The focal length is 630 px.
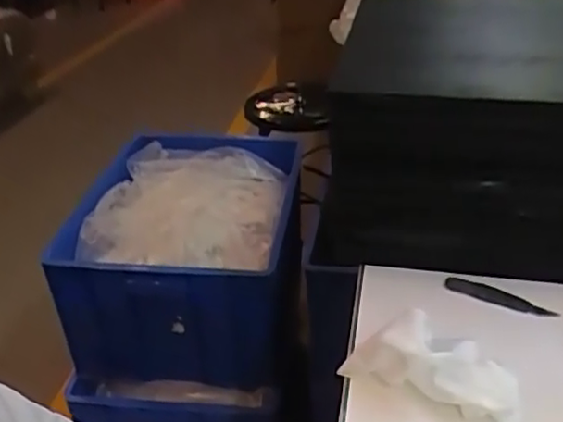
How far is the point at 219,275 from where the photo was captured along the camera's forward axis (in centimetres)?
102.0

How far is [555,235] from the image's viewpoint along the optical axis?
49.7 cm

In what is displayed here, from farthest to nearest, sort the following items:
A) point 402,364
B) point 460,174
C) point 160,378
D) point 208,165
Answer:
point 208,165 > point 160,378 > point 460,174 > point 402,364

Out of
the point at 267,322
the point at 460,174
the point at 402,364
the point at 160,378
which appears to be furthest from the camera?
the point at 160,378

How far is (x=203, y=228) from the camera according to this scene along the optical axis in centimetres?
121.2

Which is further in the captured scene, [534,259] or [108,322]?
[108,322]

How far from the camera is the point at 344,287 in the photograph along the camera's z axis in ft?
3.360

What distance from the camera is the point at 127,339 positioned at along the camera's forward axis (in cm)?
114.0

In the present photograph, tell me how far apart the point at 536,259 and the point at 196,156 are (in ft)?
3.287

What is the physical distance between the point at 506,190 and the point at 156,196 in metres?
0.891

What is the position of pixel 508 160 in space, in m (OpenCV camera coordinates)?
(0.166, -0.037, 0.462)

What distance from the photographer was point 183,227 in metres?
1.199

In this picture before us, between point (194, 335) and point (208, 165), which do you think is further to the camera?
point (208, 165)

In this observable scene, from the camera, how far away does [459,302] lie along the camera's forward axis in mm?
522

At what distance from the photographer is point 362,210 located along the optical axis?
50.2cm

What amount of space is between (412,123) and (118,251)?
83.7cm

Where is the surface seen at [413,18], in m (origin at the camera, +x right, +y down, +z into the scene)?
(0.143, -0.209, 0.683)

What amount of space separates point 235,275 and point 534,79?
1.966 feet

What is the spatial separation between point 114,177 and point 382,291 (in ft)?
3.083

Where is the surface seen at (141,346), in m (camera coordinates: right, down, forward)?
(-0.254, 0.245, 1.144)

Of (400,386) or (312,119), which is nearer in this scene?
(400,386)

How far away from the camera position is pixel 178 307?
107.4 centimetres

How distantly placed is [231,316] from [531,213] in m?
0.649
